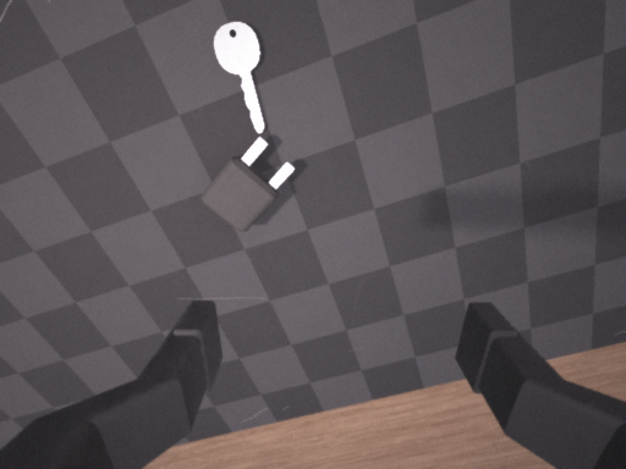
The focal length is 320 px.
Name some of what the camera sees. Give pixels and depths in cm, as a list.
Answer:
- key (241, 61): 18.0 cm
- plug (243, 189): 19.8 cm

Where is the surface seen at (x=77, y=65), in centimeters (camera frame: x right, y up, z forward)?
(-13.6, 9.8, 18.3)

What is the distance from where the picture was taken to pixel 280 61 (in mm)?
183

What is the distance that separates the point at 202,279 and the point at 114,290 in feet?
0.235

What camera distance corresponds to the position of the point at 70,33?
0.580 feet

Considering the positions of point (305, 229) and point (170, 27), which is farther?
point (305, 229)

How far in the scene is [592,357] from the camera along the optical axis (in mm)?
1305

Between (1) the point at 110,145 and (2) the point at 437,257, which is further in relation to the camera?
(2) the point at 437,257

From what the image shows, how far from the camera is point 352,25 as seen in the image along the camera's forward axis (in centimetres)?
17.5

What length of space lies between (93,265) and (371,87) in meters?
0.236

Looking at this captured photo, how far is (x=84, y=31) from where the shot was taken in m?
0.176

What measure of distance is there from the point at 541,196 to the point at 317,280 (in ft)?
0.552

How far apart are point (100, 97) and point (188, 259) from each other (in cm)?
11.8

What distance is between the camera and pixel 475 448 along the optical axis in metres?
1.562

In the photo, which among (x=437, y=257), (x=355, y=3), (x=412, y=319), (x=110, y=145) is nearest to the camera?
(x=355, y=3)

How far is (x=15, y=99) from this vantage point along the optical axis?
0.627 ft

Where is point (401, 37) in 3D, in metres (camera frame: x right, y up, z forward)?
(0.050, 0.111, 0.178)

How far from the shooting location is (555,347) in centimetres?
27.7
